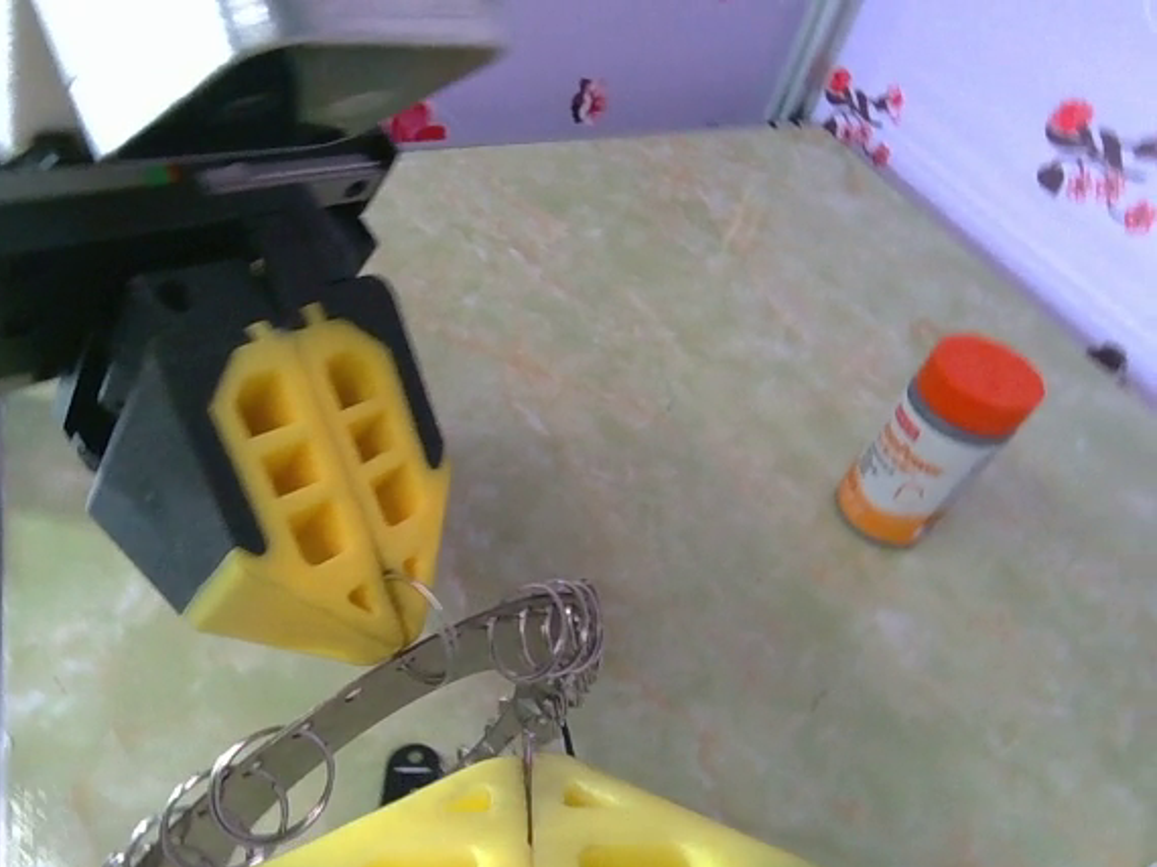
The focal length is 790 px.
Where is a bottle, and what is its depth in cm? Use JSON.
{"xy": [975, 390], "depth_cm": 35.1}
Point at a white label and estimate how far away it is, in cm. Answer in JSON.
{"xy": [916, 468], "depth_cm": 38.5}
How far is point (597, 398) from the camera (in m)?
0.472
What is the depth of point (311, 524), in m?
0.142
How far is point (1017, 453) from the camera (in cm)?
49.4
